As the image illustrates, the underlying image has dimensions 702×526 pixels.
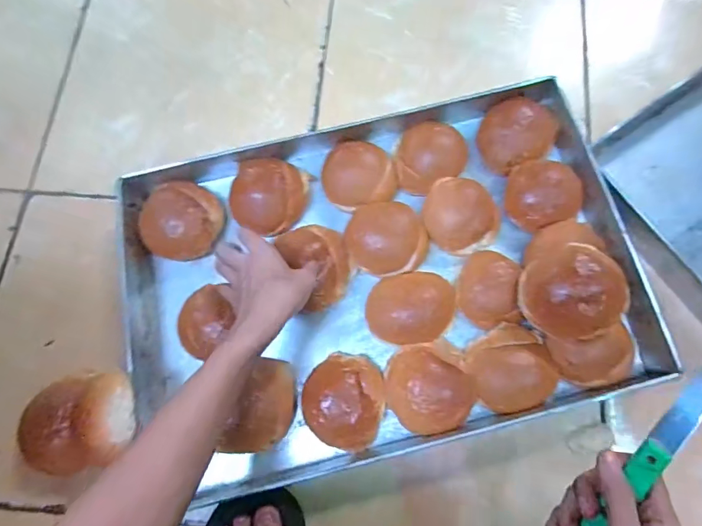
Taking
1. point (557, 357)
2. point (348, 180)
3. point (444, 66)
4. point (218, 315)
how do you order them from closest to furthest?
point (557, 357)
point (218, 315)
point (348, 180)
point (444, 66)

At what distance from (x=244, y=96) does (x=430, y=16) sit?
1.039 feet

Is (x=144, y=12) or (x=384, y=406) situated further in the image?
(x=144, y=12)

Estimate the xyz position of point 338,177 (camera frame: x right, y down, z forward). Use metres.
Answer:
(-0.015, -0.118, 0.579)

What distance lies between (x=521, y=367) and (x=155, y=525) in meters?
0.385

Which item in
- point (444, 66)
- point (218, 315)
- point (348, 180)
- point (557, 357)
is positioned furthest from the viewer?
point (444, 66)

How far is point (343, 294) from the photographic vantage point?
55.4 cm

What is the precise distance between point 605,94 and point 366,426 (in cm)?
58.5

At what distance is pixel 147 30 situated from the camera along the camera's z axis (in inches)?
26.66

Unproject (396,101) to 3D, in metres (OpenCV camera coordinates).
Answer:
(0.073, -0.252, 0.649)

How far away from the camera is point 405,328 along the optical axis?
1.609 ft

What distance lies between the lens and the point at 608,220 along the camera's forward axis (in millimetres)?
505

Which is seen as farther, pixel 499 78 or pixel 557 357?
pixel 499 78

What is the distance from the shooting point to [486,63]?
63.2cm

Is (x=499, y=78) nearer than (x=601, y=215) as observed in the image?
No

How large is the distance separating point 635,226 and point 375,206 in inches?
13.49

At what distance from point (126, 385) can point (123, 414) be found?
30 millimetres

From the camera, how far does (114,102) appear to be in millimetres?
660

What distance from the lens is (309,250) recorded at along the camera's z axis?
0.532m

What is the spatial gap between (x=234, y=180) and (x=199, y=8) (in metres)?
0.311

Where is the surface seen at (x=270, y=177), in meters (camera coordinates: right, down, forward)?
(-0.102, -0.110, 0.548)

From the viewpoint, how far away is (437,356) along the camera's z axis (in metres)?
0.492

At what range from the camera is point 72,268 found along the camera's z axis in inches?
23.37
